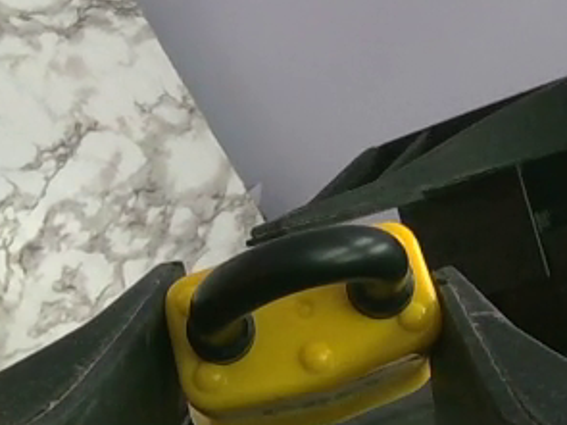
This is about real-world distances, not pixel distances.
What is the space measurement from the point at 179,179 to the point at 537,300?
52.9cm

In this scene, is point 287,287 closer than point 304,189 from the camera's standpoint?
Yes

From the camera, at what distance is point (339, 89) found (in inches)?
30.62

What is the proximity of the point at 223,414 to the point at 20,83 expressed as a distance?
51.4 centimetres

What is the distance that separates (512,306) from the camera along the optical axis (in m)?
0.22

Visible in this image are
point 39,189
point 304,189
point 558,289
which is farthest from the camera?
point 304,189

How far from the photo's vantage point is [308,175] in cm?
83.6

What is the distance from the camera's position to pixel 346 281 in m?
0.11

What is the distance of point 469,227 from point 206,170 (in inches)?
21.62

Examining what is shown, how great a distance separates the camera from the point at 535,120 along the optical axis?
21.2cm

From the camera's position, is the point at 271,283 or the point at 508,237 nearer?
the point at 271,283

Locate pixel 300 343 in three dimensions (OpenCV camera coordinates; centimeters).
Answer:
(0.3, 2.0, 11.9)

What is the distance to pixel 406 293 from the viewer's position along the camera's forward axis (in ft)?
0.39

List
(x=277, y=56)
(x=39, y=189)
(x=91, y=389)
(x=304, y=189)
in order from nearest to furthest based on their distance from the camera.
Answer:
(x=91, y=389), (x=39, y=189), (x=277, y=56), (x=304, y=189)

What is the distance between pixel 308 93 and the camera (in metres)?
0.79

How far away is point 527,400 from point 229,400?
0.05 m

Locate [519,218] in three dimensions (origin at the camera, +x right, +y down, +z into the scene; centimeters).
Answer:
(7.0, 0.2, 21.7)

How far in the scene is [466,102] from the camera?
74.2cm

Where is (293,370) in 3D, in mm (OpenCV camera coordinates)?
(2, 25, 119)

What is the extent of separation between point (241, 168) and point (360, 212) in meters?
0.66

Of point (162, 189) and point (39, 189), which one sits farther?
point (162, 189)

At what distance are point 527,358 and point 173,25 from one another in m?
0.75

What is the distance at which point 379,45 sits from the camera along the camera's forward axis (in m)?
0.74
